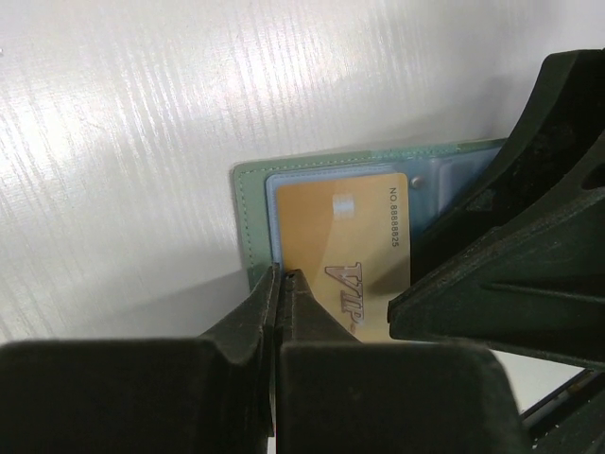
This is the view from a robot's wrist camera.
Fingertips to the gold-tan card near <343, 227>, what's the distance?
Something like 3.0 centimeters.

